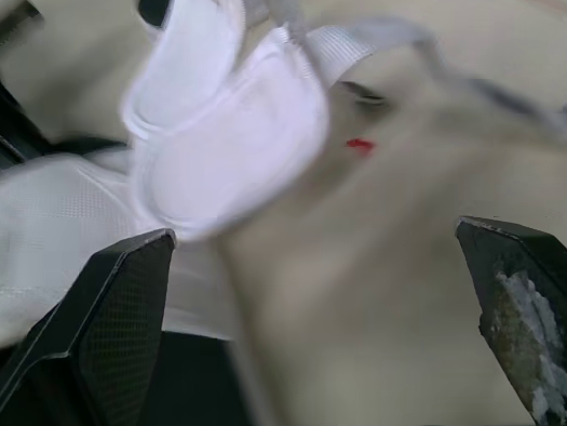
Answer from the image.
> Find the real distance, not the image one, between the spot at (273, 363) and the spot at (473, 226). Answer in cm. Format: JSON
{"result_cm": 10.0}
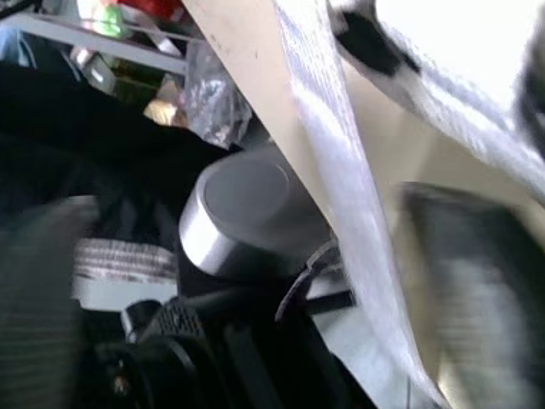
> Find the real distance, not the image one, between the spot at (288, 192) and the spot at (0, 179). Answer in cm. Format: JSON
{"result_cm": 46.1}
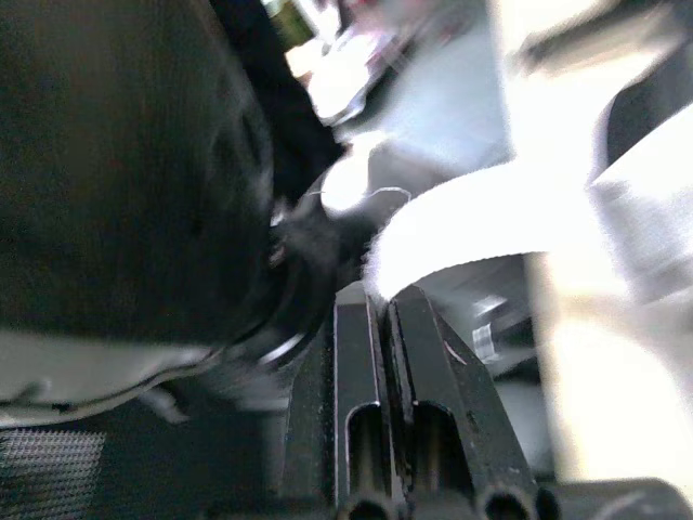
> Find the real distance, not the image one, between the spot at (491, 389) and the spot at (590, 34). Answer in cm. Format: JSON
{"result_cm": 20.8}
